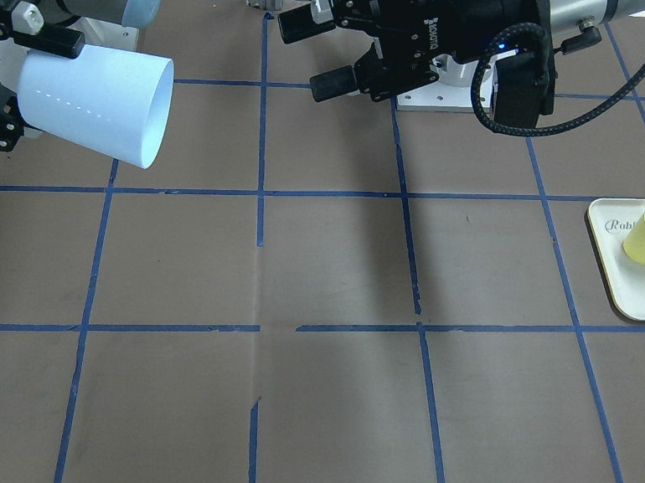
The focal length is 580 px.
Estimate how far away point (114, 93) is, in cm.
36.1
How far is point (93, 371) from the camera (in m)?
0.806
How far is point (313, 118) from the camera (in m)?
1.050
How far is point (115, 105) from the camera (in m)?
0.362
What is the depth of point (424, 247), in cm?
93.3
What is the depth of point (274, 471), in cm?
75.5
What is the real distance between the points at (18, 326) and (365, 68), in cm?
63.6
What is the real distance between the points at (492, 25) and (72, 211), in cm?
74.3
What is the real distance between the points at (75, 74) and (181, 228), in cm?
57.6
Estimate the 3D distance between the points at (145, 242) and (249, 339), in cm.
23.0
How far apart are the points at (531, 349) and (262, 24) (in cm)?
78.7
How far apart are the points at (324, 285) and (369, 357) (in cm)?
13.2
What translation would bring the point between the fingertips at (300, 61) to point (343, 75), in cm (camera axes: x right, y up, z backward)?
3.5, 0.0, -3.7
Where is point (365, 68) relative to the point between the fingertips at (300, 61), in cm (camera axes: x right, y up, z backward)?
5.4, 0.6, -3.7
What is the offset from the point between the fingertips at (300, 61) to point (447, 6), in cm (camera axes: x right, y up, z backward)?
10.2, 2.3, 5.0
